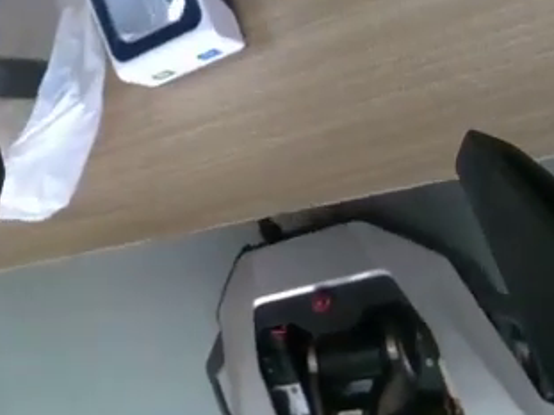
Is pixel <150, 326> nearer to the point the photo was taken from than pixel <538, 86>?
no
Tell me how far into the scene pixel <494, 91> sits, measured from the camera.
15.4 inches
What's the distance to pixel <287, 66> from the camera position?
17.1 inches
How far into the scene is pixel <216, 116>, counting from the camera?
18.1 inches
